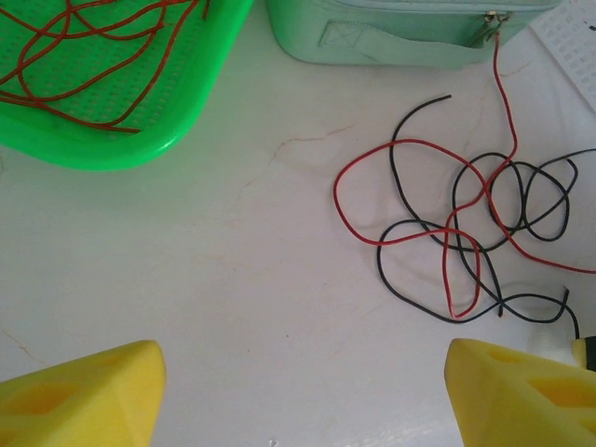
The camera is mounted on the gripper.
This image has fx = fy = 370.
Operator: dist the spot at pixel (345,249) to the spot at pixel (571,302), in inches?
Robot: 9.6 inches
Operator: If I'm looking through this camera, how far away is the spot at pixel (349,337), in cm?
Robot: 31.2 centimeters
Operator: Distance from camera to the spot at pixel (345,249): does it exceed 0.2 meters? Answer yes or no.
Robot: Yes
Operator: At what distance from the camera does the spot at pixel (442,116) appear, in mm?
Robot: 368 millimeters
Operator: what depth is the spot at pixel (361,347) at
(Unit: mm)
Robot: 313 millimeters
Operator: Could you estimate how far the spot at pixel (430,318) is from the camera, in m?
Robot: 0.330 meters
